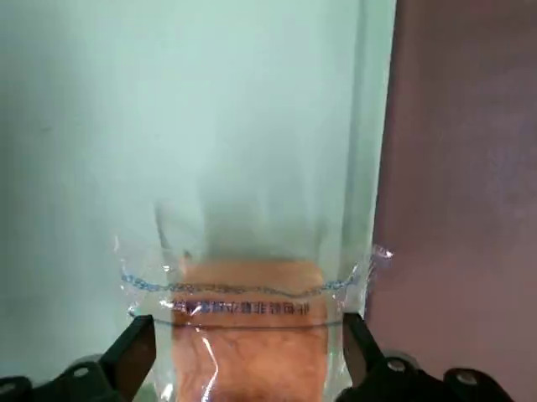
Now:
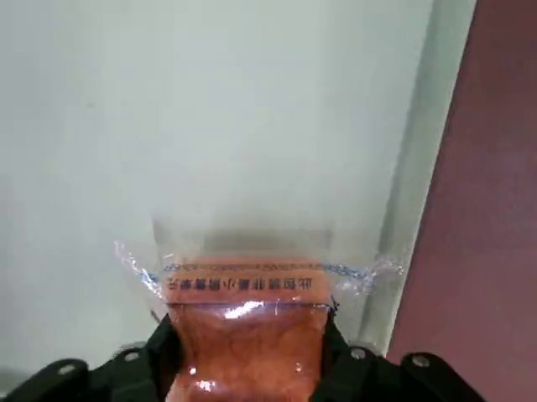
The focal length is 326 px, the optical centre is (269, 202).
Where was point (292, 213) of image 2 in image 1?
[254, 206]
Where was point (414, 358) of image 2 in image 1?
on the gripper
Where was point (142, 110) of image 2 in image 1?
[96, 127]
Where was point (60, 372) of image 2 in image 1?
on the gripper
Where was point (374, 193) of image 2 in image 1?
[330, 178]
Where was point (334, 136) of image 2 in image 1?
[283, 128]
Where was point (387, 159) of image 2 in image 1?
[337, 143]
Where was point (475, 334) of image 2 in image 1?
[447, 298]
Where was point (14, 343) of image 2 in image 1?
[22, 356]
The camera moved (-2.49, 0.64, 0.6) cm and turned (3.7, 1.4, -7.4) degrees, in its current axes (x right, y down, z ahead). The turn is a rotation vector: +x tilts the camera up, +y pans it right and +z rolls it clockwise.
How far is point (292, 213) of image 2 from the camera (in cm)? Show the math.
Match in image 1: (254, 206)
Lens distortion: small
With the camera's turn undone = (254, 206) rotated by (-3.7, -1.4, 7.4) degrees = (244, 225)
Shift in x = 244 − 292 = -48 px
Pixels from centre = 244 − 269 = -25 px
Depth = (focal length × move right − pixels from centre × move ahead) / shift = (326 × (-2.49) − (-25) × 0.6) / (-48) = (-811.74 − (-15)) / (-48) = -796.74 / (-48) = 16.6 cm
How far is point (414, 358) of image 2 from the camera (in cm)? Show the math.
Match in image 1: it moves with the camera, so can't triangulate
Estimated depth ≈ 9.8 cm
